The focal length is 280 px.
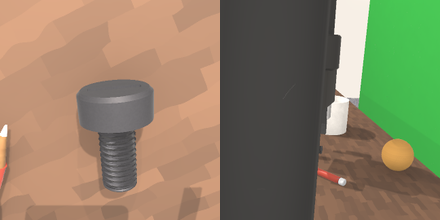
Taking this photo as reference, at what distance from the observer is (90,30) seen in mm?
119

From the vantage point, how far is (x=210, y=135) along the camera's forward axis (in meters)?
0.14

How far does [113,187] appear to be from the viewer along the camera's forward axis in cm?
11.7

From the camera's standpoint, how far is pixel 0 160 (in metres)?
0.13

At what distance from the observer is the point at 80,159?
137mm

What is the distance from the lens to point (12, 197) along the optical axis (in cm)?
14.3

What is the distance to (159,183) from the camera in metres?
0.14

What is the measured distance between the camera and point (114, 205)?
0.482 feet
